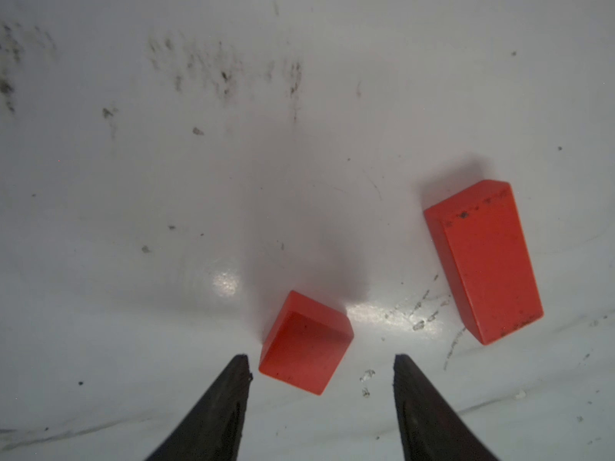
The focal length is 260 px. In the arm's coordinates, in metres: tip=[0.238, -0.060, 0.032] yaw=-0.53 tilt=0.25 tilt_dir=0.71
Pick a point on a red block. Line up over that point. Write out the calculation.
Red block: pixel (473, 221)
Where the gripper would land: (321, 356)
Gap right in the image ~ 0.058 m
Gap up in the image ~ 0.049 m
Image right, in the arm's axes = (cos(yaw), sin(yaw)) = (cos(-0.53), sin(-0.53)) = (0.863, -0.506)
Image up, in the arm's axes = (-sin(yaw), cos(yaw)) = (0.506, 0.863)
Move = gap right * image right + gap up * image up = 0.058 * (0.863, -0.506) + 0.049 * (0.506, 0.863) = (0.075, 0.013) m
New position = tip + move = (0.238, -0.060) + (0.075, 0.013) = (0.313, -0.047) m
Distance to move = sqrt(0.075**2 + 0.013**2) = 0.076 m
Lined up already (within 0.02 m)? 0.076 >= 0.02, so no
